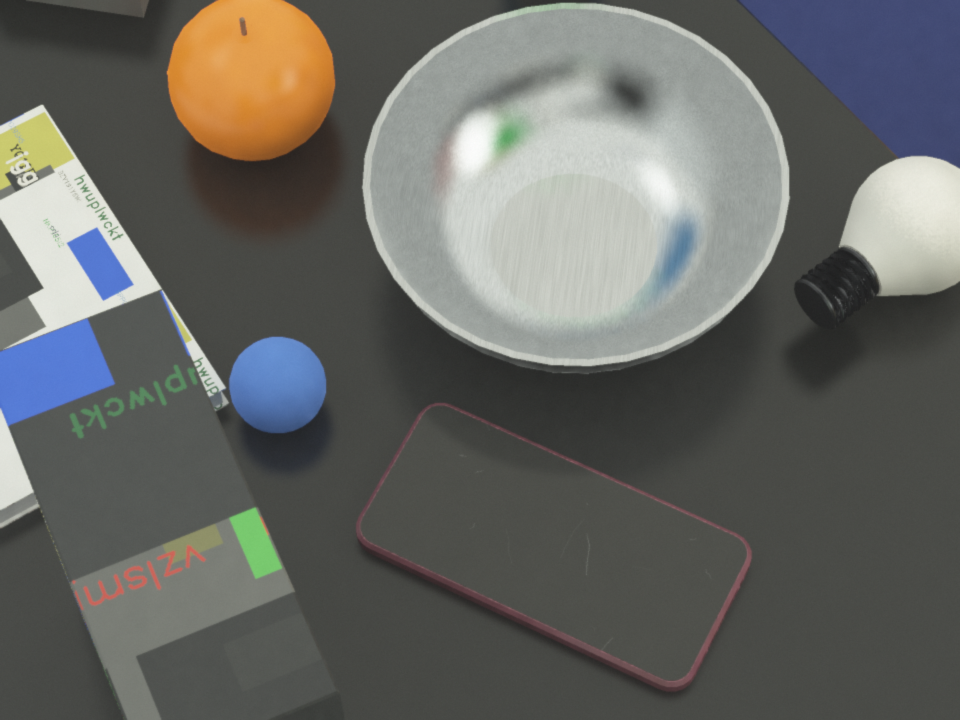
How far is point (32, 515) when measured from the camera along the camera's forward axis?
1.074 meters

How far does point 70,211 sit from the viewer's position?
3.691ft

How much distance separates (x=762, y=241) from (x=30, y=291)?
309 millimetres

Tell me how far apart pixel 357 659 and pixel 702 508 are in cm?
15.4

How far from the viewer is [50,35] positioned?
1.186 meters

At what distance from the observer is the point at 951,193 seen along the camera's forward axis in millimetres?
1074

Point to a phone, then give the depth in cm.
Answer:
(555, 546), 105.5 cm

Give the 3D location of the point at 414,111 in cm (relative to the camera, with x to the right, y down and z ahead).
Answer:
(-2.8, -10.6, 111.2)

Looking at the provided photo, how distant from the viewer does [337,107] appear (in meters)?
1.166

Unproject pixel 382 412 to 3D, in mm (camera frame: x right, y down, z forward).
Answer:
(-41, 22, 1094)

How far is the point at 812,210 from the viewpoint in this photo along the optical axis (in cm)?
113.6

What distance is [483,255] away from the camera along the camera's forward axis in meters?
1.123

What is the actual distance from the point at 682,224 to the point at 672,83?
0.061 m

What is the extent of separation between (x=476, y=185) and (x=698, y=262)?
0.339 feet

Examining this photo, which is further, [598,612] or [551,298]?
[551,298]

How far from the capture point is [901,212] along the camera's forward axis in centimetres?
107.2

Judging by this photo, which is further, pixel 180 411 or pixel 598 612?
pixel 598 612

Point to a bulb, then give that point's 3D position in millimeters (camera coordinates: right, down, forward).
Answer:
(890, 241), at (168, -49, 1073)

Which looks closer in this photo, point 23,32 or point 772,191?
point 772,191
